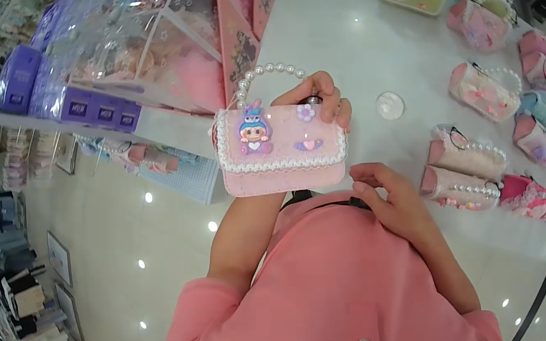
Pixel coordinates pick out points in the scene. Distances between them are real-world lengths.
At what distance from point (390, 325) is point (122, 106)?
69.8 cm

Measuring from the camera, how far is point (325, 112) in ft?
0.90

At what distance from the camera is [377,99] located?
0.49 metres

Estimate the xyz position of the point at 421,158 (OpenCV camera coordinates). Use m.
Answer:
(0.310, -0.029, 0.464)

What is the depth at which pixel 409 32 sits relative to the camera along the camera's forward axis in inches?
18.31

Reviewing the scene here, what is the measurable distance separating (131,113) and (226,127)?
482 mm

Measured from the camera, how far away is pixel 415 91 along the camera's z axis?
46.8 cm

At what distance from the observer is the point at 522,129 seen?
0.37 meters

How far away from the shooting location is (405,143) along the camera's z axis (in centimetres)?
47.6

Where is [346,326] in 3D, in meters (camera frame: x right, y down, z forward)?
(0.062, 0.137, 0.183)

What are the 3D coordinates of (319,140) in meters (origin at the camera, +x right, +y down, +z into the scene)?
(0.052, -0.033, 0.278)

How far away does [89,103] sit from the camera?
431 mm

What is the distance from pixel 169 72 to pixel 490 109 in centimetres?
60.6

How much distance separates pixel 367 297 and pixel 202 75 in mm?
400

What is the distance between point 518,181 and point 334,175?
42.3cm

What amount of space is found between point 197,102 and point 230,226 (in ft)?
0.71

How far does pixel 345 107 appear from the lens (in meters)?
0.28

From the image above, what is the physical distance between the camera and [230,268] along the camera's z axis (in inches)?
13.67
